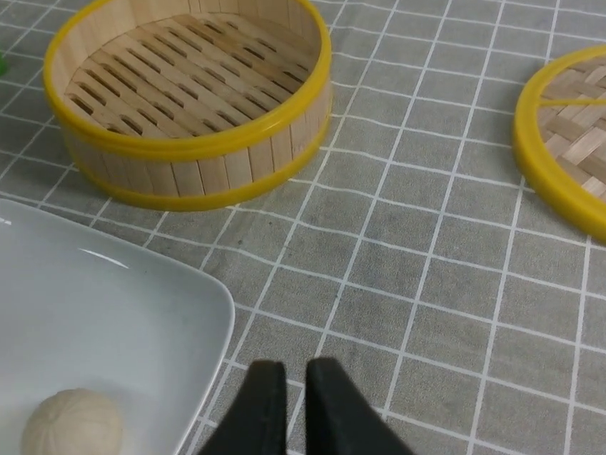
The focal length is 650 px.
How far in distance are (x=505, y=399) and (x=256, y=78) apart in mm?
306

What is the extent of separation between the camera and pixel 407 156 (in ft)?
1.65

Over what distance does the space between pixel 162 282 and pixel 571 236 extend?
276 millimetres

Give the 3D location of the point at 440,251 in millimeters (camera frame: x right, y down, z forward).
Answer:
(93, 17, 445)

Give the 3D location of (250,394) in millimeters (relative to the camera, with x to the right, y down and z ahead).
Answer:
(-8, 26, 99)

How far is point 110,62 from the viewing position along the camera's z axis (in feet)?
1.78

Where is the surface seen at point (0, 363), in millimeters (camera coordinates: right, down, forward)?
(-189, 85, 395)

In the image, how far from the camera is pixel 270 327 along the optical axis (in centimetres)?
40.9

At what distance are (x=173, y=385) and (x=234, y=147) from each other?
162 millimetres

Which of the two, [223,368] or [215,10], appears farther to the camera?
[215,10]

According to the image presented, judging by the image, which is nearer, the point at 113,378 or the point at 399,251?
the point at 113,378

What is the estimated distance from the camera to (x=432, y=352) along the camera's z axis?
395mm

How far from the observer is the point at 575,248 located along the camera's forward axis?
44.2 cm

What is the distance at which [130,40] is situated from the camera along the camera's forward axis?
562 mm

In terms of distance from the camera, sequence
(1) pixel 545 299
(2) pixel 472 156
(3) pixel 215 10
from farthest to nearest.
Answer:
(3) pixel 215 10 → (2) pixel 472 156 → (1) pixel 545 299

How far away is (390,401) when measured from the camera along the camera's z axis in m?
0.38

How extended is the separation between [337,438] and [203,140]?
1.170 ft

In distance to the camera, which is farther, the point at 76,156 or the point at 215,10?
the point at 215,10

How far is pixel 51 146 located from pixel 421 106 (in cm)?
30.6

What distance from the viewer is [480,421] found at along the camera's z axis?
36.6 cm

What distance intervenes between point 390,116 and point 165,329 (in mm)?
258

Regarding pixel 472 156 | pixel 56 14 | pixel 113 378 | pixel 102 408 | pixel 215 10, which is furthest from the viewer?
pixel 56 14

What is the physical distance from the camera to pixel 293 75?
0.52m
